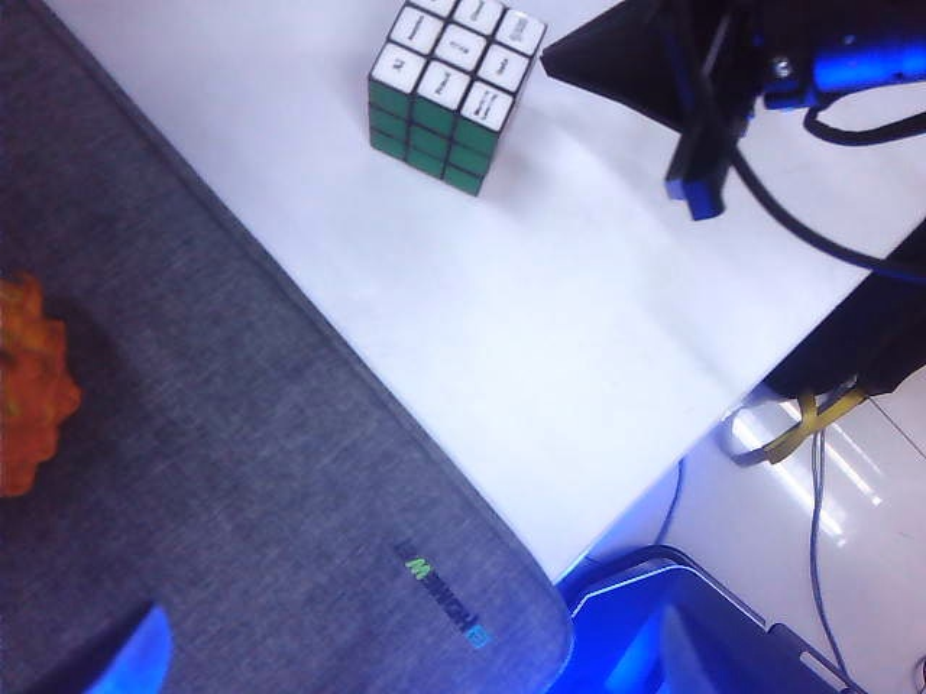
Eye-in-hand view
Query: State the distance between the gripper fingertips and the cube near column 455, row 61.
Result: Something like 229mm.
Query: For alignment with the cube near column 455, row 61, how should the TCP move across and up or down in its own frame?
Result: It's 1mm to the left and 52mm up.
